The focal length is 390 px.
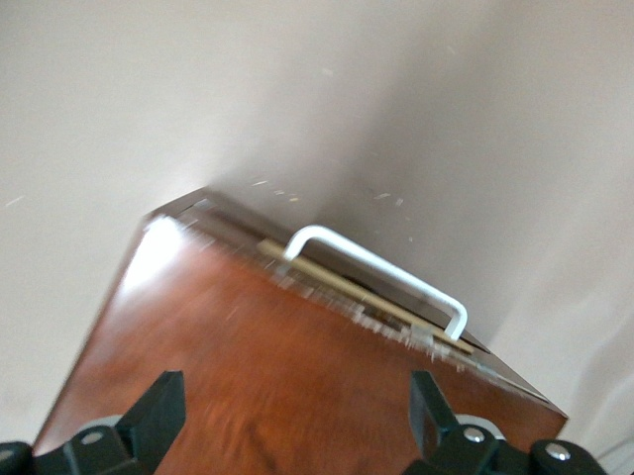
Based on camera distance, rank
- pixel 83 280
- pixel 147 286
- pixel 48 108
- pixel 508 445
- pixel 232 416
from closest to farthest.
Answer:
pixel 508 445, pixel 147 286, pixel 232 416, pixel 48 108, pixel 83 280

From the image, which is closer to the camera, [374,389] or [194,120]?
[374,389]

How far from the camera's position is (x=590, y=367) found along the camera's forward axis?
1.800 ft

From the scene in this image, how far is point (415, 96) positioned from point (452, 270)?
217 mm

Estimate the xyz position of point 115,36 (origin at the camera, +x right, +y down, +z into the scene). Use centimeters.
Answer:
(-20.5, -20.6, 38.0)

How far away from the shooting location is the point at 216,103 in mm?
406

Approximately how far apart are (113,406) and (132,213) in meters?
0.235

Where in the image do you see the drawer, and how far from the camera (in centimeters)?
[396, 312], 30.5 centimeters

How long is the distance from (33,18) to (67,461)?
0.437 meters

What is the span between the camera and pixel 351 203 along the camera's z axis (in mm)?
450

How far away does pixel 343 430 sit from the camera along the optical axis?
0.267 meters

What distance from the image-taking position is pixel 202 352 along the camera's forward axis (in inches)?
9.47

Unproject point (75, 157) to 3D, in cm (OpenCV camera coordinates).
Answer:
(-25.5, -8.8, 39.7)

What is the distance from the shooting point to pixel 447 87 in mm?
439

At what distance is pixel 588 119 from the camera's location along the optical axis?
0.472 m

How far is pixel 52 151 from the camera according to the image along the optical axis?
0.393 meters

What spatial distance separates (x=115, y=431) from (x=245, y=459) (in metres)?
0.176

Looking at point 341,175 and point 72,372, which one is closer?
point 72,372
